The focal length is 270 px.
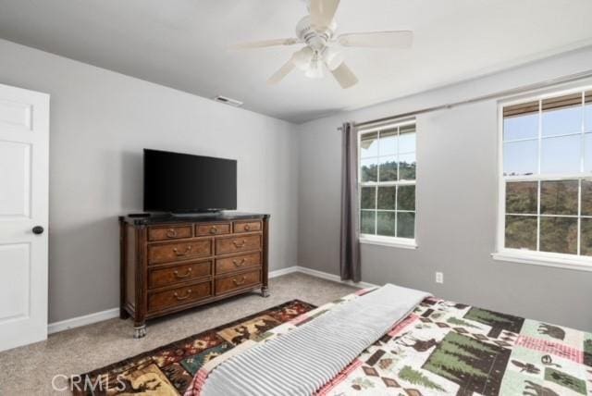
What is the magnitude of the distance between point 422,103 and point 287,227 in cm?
267

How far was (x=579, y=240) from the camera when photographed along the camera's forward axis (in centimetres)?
239

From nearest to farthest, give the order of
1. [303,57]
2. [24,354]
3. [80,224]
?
[303,57]
[24,354]
[80,224]

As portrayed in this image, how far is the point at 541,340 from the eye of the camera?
133cm

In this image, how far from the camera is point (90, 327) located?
257 cm

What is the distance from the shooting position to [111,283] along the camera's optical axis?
2.79 metres

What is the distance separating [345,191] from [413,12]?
2287 millimetres

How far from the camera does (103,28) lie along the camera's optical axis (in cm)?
208

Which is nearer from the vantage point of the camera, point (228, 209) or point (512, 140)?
point (512, 140)

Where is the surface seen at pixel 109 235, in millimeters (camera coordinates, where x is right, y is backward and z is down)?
(-1915, -2787, 385)

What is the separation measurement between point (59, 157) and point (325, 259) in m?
3.43

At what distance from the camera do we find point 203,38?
2.21 metres

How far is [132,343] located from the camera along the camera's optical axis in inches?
89.8

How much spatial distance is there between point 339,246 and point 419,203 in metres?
1.34

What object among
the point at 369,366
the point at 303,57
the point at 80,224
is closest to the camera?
the point at 369,366

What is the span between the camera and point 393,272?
3.46 metres

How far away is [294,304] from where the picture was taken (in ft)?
10.4

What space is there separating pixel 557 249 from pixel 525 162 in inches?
33.4

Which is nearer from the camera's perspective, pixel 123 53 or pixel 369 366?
pixel 369 366

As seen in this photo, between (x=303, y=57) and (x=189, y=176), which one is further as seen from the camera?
(x=189, y=176)

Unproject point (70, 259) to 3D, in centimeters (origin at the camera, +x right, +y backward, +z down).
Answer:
(-213, -257, 58)

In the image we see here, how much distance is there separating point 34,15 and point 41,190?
4.35 ft

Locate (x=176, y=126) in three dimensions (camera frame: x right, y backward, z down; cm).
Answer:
(-143, -325, -86)
